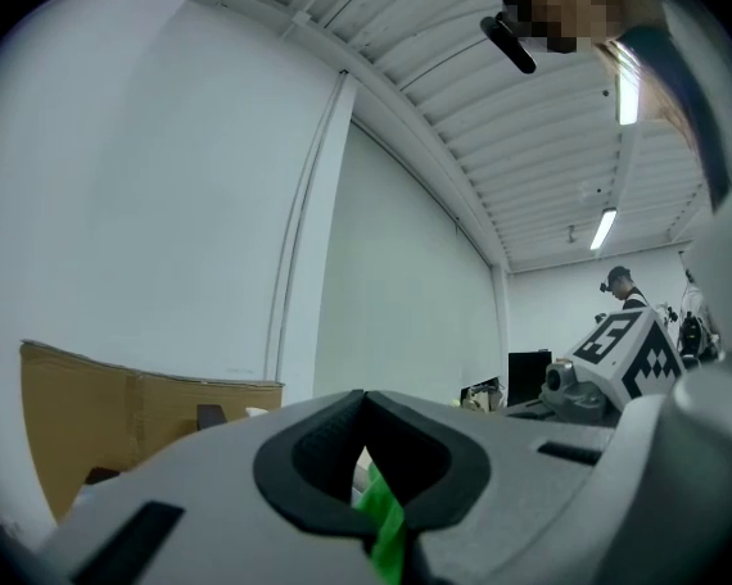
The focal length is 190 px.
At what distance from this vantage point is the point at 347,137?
1.09 metres

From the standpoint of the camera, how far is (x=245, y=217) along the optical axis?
44.3 cm

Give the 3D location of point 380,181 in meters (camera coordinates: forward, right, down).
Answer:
(1.261, 0.105, -0.788)

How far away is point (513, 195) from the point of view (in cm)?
209.8

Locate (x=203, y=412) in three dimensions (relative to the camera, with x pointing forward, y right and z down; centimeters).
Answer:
(22.2, -26.0, 19.1)

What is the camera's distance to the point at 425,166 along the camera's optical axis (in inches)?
62.57

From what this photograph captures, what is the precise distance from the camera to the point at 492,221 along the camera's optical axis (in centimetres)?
270.5

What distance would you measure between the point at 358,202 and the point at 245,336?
936mm

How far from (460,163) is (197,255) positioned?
2.44 metres

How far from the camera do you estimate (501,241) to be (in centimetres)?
322.9

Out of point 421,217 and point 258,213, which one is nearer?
point 258,213

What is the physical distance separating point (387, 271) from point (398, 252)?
0.21m

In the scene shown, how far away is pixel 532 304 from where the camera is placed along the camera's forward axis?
3.43 metres

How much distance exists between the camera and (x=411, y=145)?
139.0 cm

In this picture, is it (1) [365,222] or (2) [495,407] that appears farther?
(2) [495,407]

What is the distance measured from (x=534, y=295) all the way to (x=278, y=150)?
4.96 meters

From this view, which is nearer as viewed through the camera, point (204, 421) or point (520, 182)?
point (204, 421)

